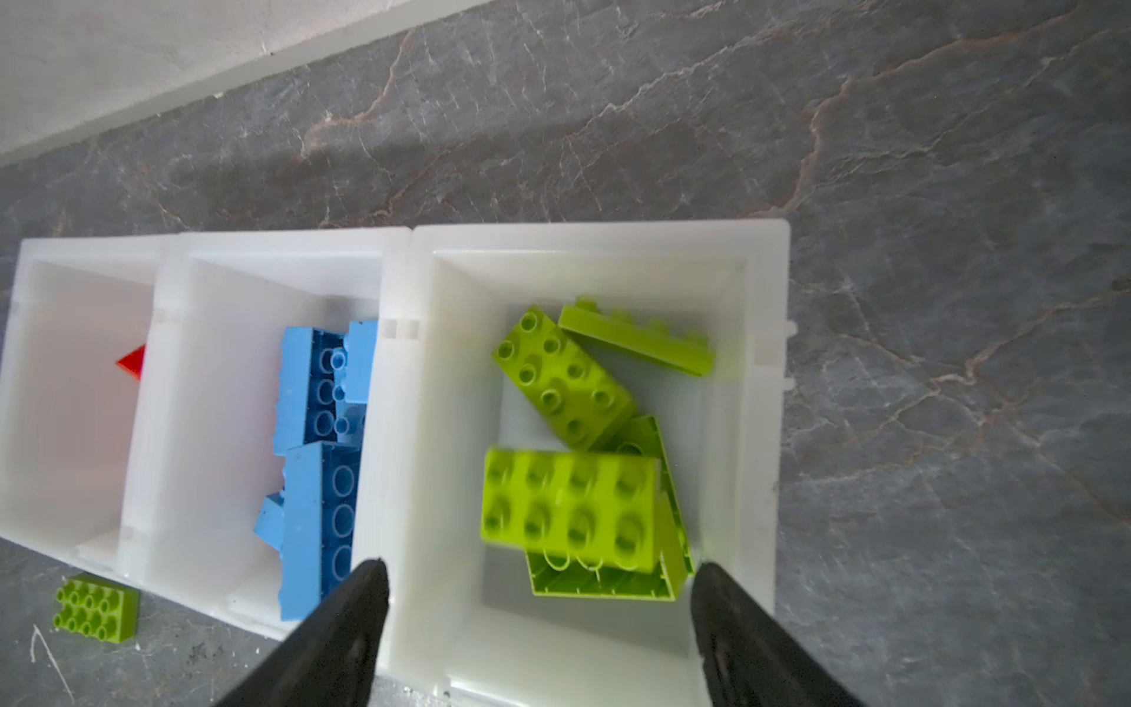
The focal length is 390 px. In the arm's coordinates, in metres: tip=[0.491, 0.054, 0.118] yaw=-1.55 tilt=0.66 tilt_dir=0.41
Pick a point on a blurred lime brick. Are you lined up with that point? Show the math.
Blurred lime brick: at (569, 514)
Where the gripper would land if it went straight down: (572, 529)
Error right in the picture ≈ -0.001 m
Error up in the picture ≈ 0.004 m
Picture right, in the arm's axes = (cos(yaw), sin(yaw)) = (cos(-1.55), sin(-1.55)) = (0.021, -1.000)
Picture up, in the arm's axes = (-sin(yaw), cos(yaw)) = (1.000, 0.021)
Move = error right × picture right + error up × picture up = -0.001 × (0.021, -1.000) + 0.004 × (1.000, 0.021) = (0.004, 0.001) m
Goal = tip + move = (0.491, 0.054) + (0.004, 0.001) = (0.495, 0.055) m
Length of the move = √(0.004² + 0.001²) = 0.004 m
Lined up (within 0.02 m)? 0.004 < 0.02, so yes
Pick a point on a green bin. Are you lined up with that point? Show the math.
Green bin: at (764, 429)
Where the gripper would land if it went straight down: (572, 529)
Error right in the picture ≈ 0.057 m
Error up in the picture ≈ 0.032 m
Picture right, in the arm's axes = (cos(yaw), sin(yaw)) = (cos(-1.55), sin(-1.55)) = (0.021, -1.000)
Picture up, in the arm's axes = (-sin(yaw), cos(yaw)) = (1.000, 0.021)
Move = error right × picture right + error up × picture up = 0.057 × (0.021, -1.000) + 0.032 × (1.000, 0.021) = (0.033, -0.056) m
Goal = tip + move = (0.491, 0.054) + (0.033, -0.056) = (0.524, -0.002) m
Length of the move = √(0.033² + (-0.056)²) = 0.065 m
Lined up (within 0.02 m)? 0.065 ≥ 0.02, so no
